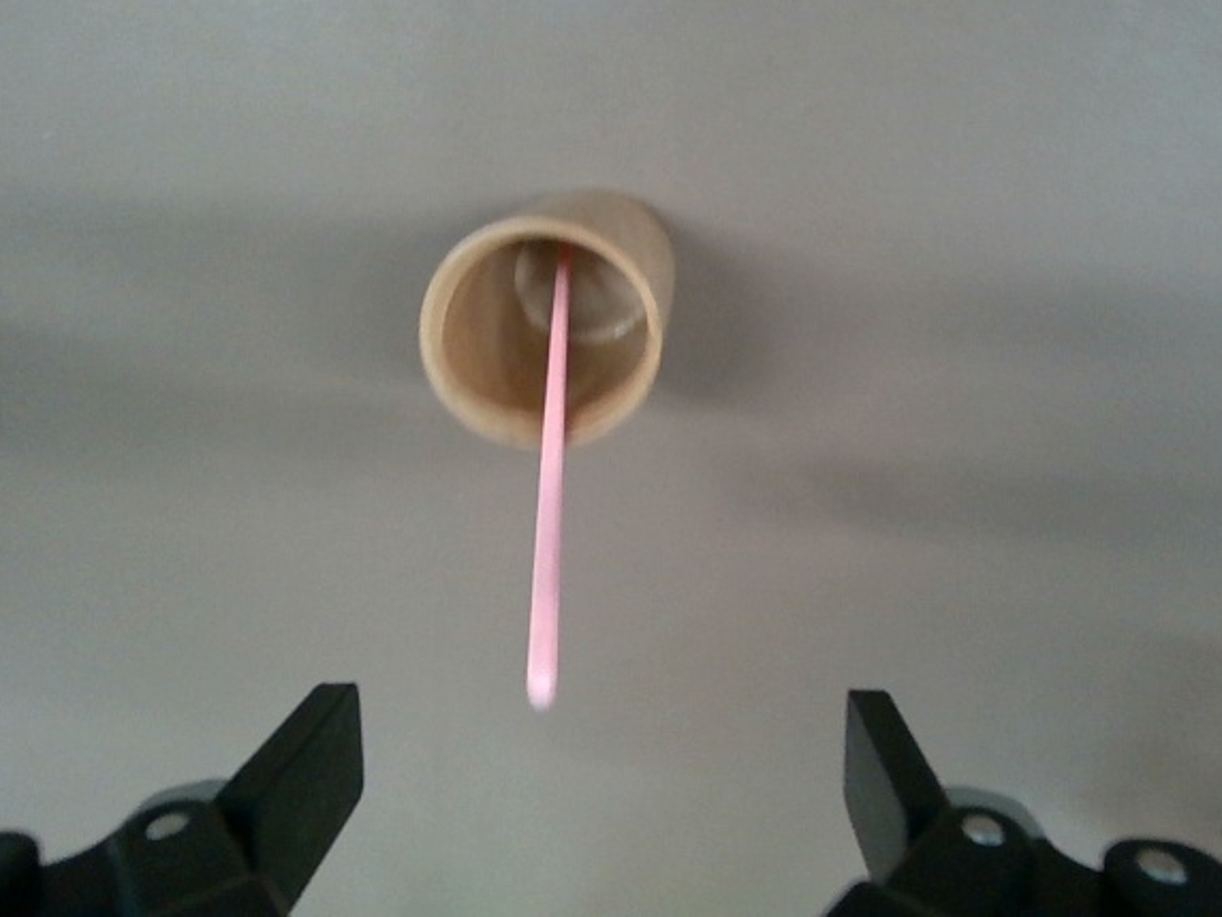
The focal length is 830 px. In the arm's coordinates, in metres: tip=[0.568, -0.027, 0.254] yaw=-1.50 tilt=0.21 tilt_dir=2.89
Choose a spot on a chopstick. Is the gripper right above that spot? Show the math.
Chopstick: pixel (547, 511)
Where the gripper would land: (673, 364)
Offset right in the picture ≈ -0.032 m
Offset up in the picture ≈ -0.005 m
Picture right, in the arm's axes = (cos(yaw), sin(yaw)) = (cos(-1.50), sin(-1.50)) = (0.071, -0.997)
Picture up, in the arm's axes = (-sin(yaw), cos(yaw)) = (0.997, 0.071)
Move = offset right · picture right + offset up · picture up = -0.032 · (0.071, -0.997) + (-0.005) · (0.997, 0.071) = (-0.007, 0.032) m
Goal = tip + move = (0.568, -0.027) + (-0.007, 0.032) = (0.561, 0.005) m
Distance to move = √((-0.007)² + 0.032²) = 0.033 m
Lined up (within 0.02 m)? 0.033 ≥ 0.02, so no
